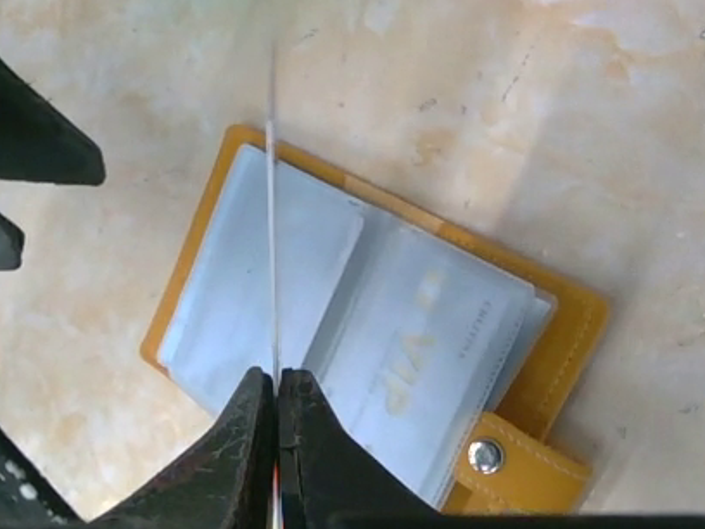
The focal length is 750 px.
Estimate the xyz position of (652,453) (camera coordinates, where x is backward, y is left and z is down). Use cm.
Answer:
(-20.4, -8.0, 5.1)

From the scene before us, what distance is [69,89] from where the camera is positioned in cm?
36.1

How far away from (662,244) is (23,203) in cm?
30.3

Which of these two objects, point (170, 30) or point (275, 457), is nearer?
point (275, 457)

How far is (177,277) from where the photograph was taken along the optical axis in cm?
29.8

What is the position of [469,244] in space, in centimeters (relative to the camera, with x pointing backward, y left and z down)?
(-23.6, -3.6, -0.6)

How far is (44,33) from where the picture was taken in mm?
378

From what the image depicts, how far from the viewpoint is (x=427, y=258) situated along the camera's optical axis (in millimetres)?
234

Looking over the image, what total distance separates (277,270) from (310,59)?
0.268ft

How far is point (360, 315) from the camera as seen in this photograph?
0.246 m

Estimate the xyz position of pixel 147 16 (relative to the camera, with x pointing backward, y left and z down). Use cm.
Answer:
(-33.4, 9.3, -11.2)

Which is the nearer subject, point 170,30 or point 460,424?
point 460,424

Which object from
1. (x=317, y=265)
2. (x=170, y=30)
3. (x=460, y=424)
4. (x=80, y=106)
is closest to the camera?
(x=460, y=424)

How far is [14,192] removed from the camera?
38.0 cm

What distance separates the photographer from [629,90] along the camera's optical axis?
21.7 cm

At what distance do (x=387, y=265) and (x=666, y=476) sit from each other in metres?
0.100

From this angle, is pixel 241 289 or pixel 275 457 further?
pixel 241 289

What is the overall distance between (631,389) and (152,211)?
20.5cm

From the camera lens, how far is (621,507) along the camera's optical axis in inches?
8.15

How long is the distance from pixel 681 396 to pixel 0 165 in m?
0.224

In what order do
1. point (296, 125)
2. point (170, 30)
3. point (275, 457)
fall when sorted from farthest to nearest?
point (170, 30), point (296, 125), point (275, 457)

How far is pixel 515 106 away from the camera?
0.773 ft

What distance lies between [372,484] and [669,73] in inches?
6.72
